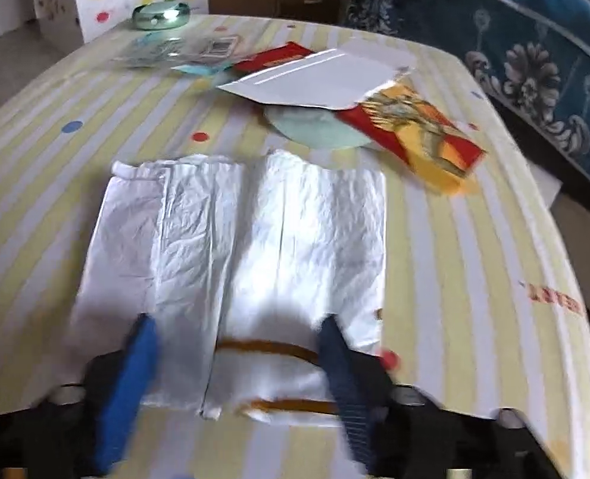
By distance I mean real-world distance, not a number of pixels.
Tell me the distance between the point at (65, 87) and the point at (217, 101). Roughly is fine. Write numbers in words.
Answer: Fourteen centimetres.
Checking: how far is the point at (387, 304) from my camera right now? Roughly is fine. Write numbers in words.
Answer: Fourteen centimetres.
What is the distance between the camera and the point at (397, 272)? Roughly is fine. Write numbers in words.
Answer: Fifteen centimetres.
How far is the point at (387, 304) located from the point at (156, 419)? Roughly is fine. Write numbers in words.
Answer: Ten centimetres.
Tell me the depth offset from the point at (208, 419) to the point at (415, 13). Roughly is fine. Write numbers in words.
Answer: Thirty-seven centimetres.
